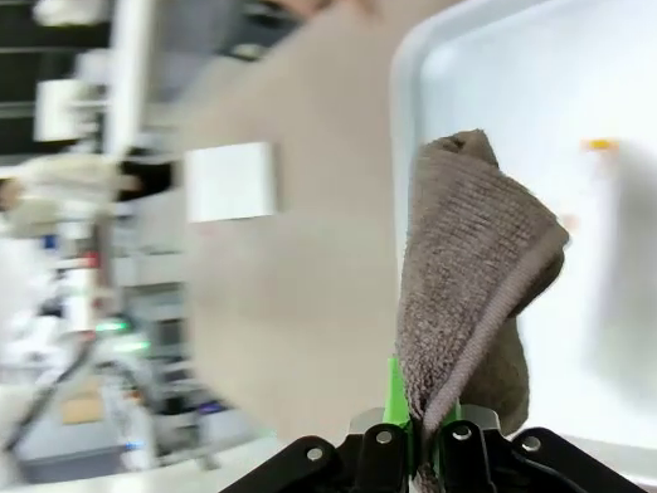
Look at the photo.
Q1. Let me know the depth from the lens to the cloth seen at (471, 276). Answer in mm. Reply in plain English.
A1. Approximately 115mm.

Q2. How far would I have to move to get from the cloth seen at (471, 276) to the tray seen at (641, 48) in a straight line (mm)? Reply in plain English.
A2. Around 241mm.

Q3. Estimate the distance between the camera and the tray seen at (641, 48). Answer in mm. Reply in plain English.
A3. The depth is 227mm.

